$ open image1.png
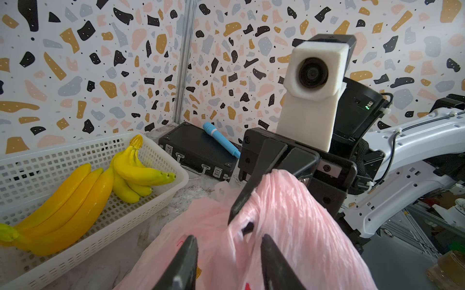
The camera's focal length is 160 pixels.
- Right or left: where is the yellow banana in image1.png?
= left
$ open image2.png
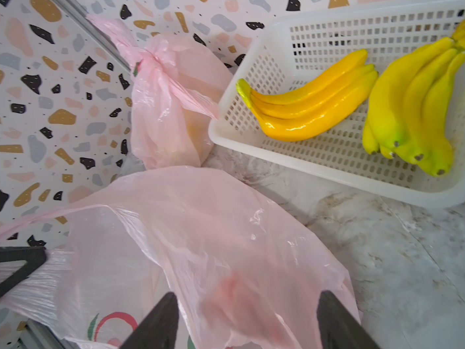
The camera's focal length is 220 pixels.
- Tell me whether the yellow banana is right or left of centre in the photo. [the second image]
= right
